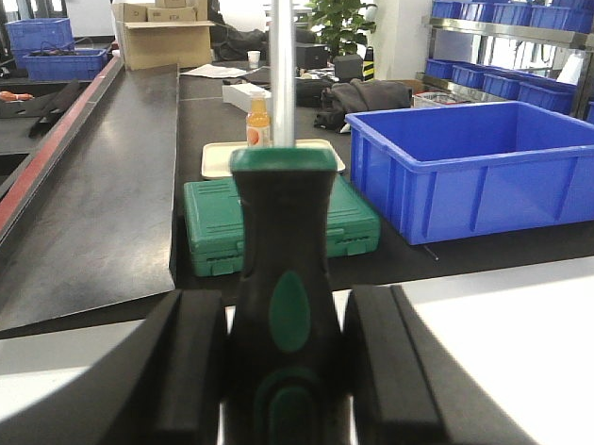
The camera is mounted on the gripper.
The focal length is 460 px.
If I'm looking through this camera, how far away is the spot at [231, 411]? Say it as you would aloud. One hundred two millimetres
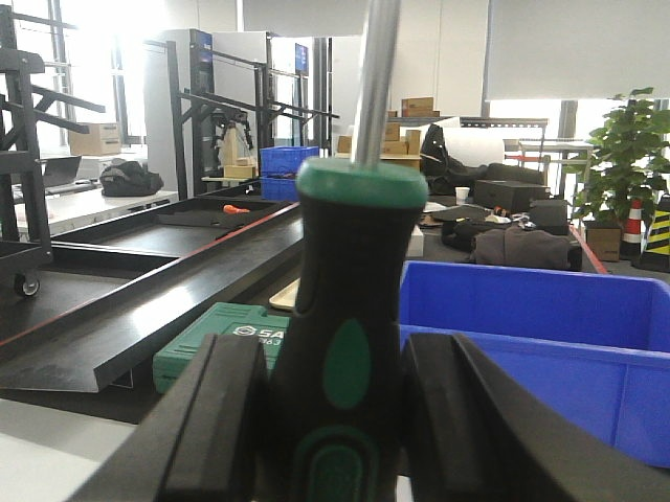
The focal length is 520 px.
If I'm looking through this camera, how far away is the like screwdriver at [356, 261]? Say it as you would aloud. Ninety-four millimetres
